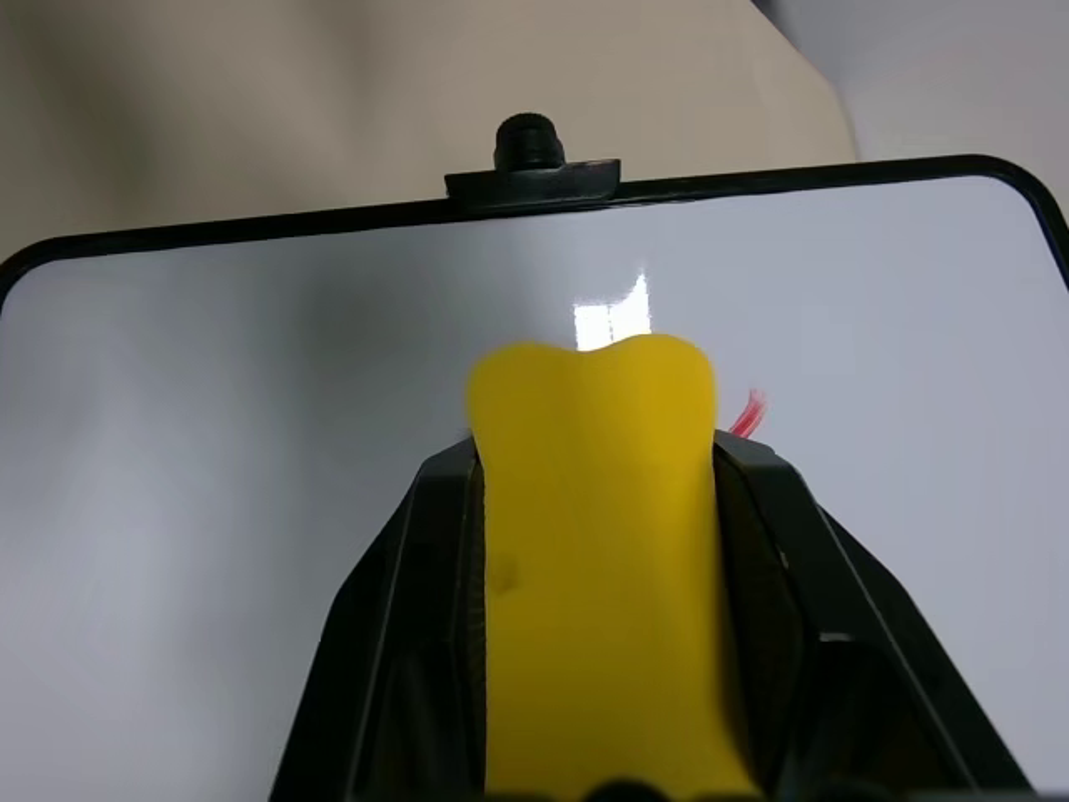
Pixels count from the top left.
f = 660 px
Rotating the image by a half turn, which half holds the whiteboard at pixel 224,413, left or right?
right
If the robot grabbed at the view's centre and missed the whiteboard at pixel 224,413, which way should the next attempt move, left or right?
left
